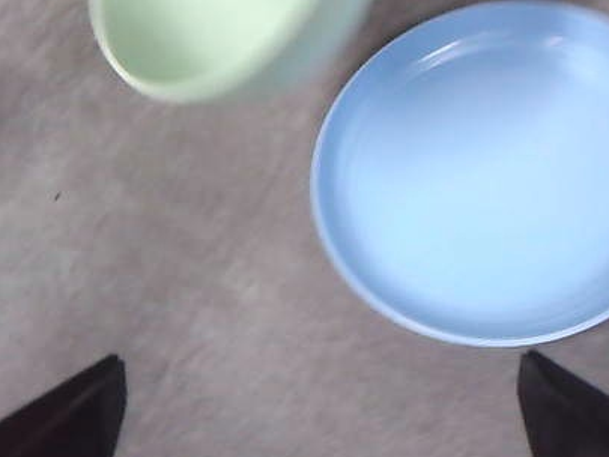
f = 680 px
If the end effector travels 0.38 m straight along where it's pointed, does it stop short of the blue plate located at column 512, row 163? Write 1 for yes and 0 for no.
0
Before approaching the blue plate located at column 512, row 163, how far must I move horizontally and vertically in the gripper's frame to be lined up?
0.107 m right, 0.041 m down
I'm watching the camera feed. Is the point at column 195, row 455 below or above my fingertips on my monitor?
below
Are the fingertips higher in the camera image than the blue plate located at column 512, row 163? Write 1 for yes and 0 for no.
0
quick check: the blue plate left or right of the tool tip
right
